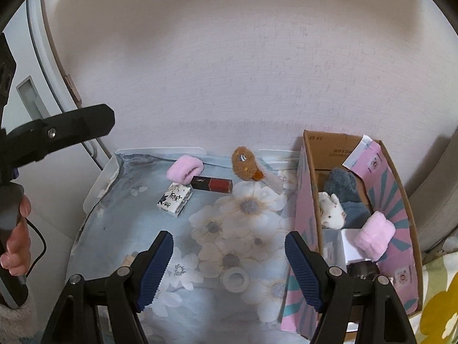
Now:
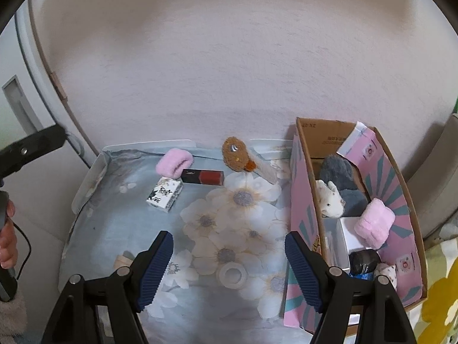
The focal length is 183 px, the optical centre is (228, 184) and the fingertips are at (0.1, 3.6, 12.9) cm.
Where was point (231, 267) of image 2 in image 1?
[235, 272]
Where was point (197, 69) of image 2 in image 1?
[208, 81]
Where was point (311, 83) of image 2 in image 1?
[318, 97]
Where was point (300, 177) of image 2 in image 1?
[305, 188]
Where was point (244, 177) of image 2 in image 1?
[252, 186]
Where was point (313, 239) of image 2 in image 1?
[313, 248]
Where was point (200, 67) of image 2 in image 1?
[211, 79]
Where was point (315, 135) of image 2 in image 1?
[321, 148]
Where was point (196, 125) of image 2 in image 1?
[207, 134]
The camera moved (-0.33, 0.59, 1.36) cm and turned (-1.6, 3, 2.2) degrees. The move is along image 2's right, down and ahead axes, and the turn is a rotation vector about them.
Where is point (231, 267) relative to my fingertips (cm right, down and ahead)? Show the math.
In image 1: (235, 272)
Lens distortion: small
Without the rotation = (235, 272) rotated by (1.6, -3, -2.2) degrees = (229, 266)
Parallax in x = 229 − 231 = -2 px, too small to triangulate
Estimated depth ≈ 25.0 cm
Right of the camera ≈ 0.5 cm
Down from the camera ≈ 12.1 cm
Offset = (right, down, depth) − fingertips = (0.5, 12.1, 25.0) − (0.1, 3.6, 12.9) = (0.4, 8.5, 12.1) cm
Between the fingers? no
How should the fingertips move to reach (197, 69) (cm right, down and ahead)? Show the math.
In image 1: (208, 81)
Lens distortion: too large to triangulate
Estimated depth ≈ 24.3 cm
Right of the camera ≈ -4.8 cm
Down from the camera ≈ -18.1 cm
Offset = (right, down, depth) − fingertips = (-4.8, -18.1, 24.3) − (0.1, 3.6, 12.9) = (-4.9, -21.7, 11.4) cm
Between the fingers? no
